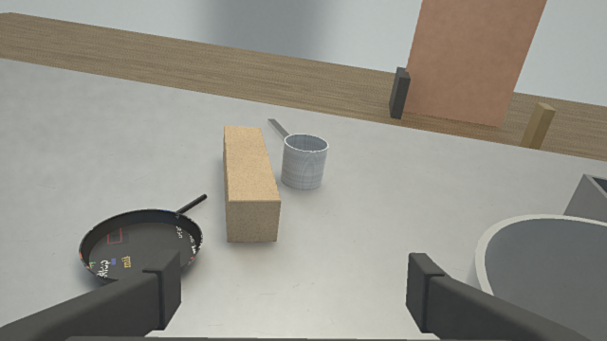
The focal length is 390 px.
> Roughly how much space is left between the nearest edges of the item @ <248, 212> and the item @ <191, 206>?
1.5 cm.
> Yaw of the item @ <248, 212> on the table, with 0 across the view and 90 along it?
78 deg.
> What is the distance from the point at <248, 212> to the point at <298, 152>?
9.8 cm.
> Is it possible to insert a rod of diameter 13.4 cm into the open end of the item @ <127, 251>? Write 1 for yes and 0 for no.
0
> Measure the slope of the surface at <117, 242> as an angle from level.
0 deg.
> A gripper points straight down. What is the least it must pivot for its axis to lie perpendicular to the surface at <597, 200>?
90 deg.
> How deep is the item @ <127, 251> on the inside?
0.9 cm.
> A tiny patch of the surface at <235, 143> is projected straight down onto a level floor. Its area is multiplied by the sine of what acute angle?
90 deg.
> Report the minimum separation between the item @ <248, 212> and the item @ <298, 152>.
1.8 cm.
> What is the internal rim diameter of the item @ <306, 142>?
4.1 cm.
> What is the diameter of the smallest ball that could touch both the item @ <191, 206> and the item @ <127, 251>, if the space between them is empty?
1.2 cm.
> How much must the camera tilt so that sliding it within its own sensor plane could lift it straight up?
27 deg.
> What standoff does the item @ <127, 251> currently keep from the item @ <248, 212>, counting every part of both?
1.8 cm.
